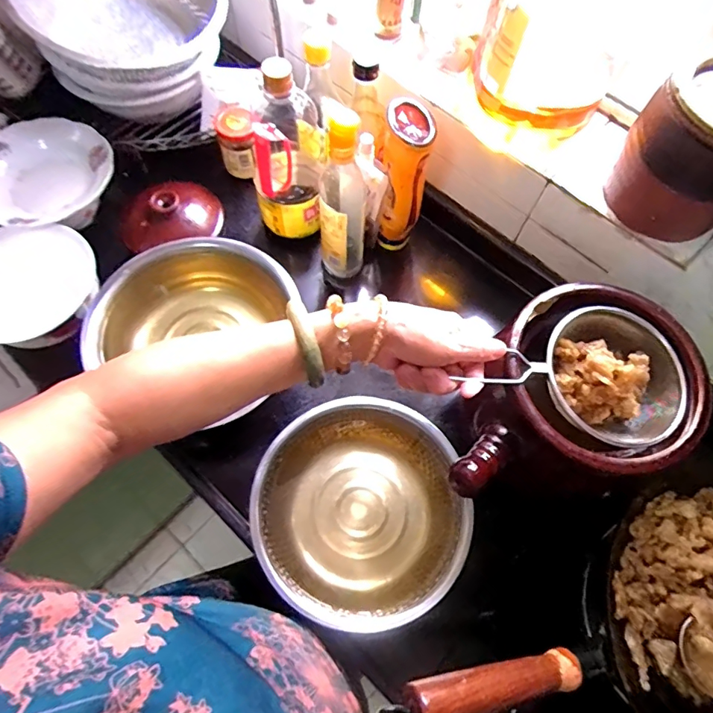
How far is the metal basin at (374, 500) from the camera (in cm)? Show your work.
Edges: (364, 397), (365, 635)
True size ≈ 27.6 cm
Size in the image = √((365 - 364)² + (635 - 397)²) = 238 px
Focal length ≈ 480 px
Distance = focal length × true size / size in the image = 480 × 27.6 / 238 = 55.7 cm
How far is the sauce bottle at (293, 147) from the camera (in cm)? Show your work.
Edges: (288, 61), (279, 236)
True size ≈ 22.7 cm
Size in the image = √((288 - 279)² + (236 - 61)²) = 175 px
Distance = focal length × true size / size in the image = 480 × 22.7 / 175 = 62.3 cm
